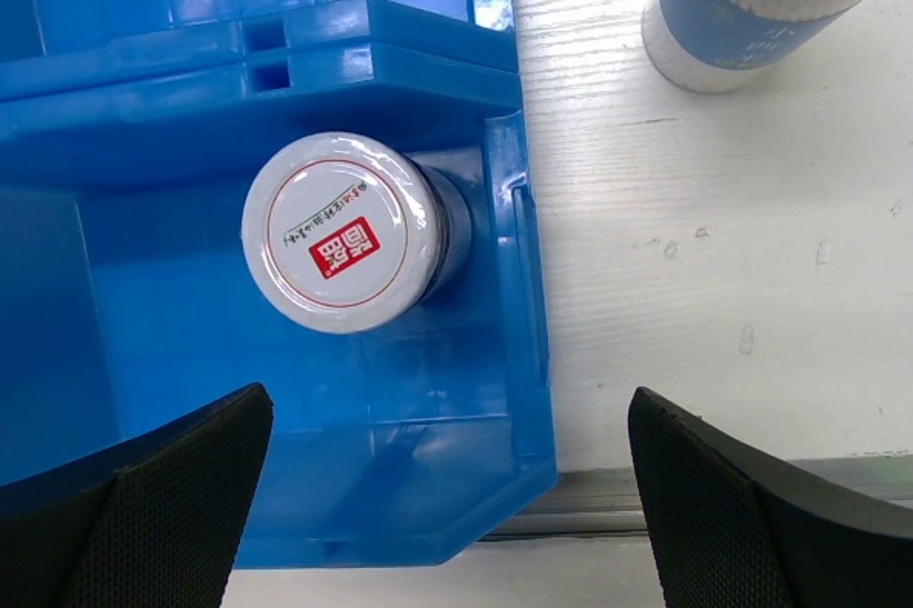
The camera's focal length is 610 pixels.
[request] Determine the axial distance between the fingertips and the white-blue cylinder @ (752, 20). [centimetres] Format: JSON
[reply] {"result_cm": 9.4}
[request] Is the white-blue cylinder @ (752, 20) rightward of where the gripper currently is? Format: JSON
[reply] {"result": true}
